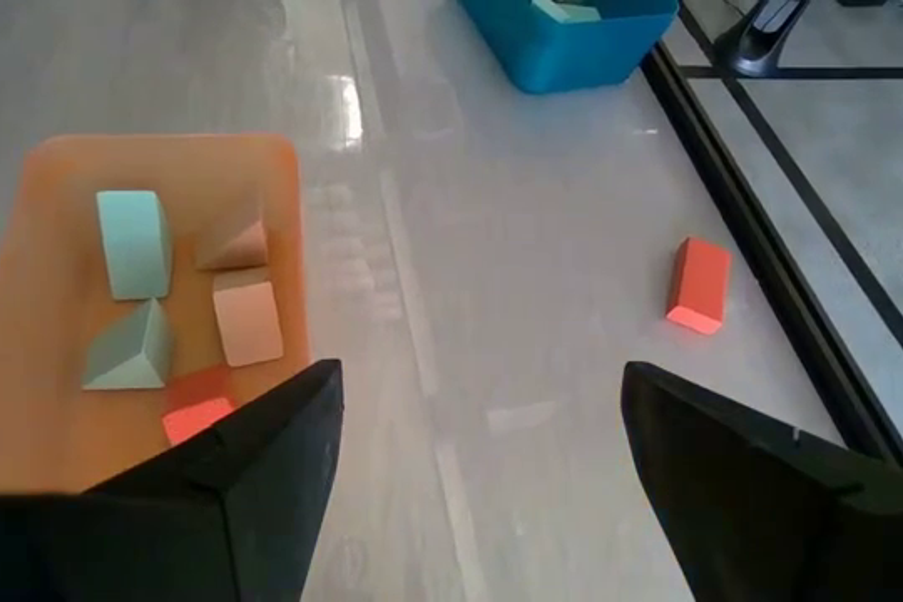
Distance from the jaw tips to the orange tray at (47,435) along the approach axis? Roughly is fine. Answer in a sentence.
The forward distance from the fingertips along the approach axis to the orange tray at (47,435) is 12 centimeters.
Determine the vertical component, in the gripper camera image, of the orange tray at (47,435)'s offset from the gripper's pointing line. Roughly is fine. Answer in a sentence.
The up/down move of the end effector in its own frame that lines it up with the orange tray at (47,435) is 9 centimeters down.
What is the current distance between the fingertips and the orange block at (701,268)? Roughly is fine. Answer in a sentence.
The straight-line distance between the gripper tips and the orange block at (701,268) is 30 centimeters.
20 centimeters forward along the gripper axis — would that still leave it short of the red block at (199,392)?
nope
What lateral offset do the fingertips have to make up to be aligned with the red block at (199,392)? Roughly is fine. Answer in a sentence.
For the fingers to line up with the red block at (199,392), the hand should shift 12 centimeters to the left.
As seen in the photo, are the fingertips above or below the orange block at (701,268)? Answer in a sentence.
The fingertips appear below the orange block at (701,268) in the photo.
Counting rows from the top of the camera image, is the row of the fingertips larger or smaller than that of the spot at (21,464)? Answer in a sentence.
The row number is smaller for the fingertips.
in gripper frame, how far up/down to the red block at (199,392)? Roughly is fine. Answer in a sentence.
The up/down move of the end effector in its own frame that lines it up with the red block at (199,392) is 7 centimeters down.
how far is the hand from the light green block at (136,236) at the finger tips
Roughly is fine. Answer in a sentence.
The distance from the fingertips to the light green block at (136,236) is 25 centimeters.
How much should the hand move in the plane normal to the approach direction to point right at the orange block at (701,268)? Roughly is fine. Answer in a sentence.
The alignment correction needed for the orange block at (701,268) in the tool frame is 17 centimeters to the right and 5 centimeters down.
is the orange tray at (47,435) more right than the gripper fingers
nope
